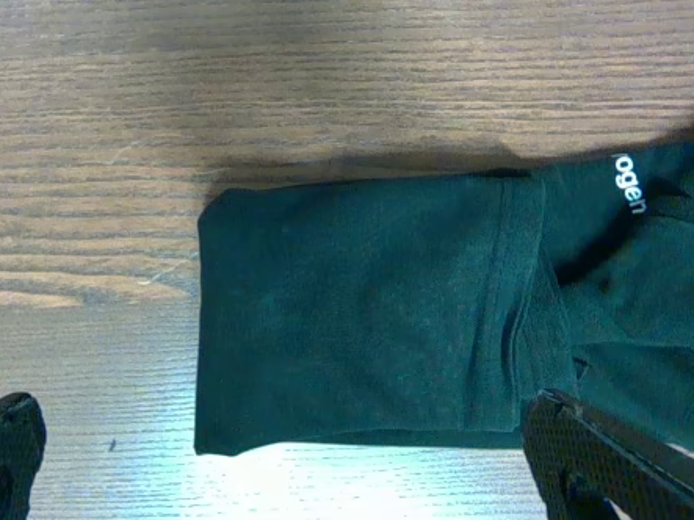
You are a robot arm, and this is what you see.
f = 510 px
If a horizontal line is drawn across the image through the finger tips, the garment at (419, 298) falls above it.
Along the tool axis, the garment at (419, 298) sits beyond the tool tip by 149 mm.
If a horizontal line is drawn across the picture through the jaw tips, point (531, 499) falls below it.
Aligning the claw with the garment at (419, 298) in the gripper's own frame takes 68 mm to the right and 69 mm down.
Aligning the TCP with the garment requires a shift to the right.
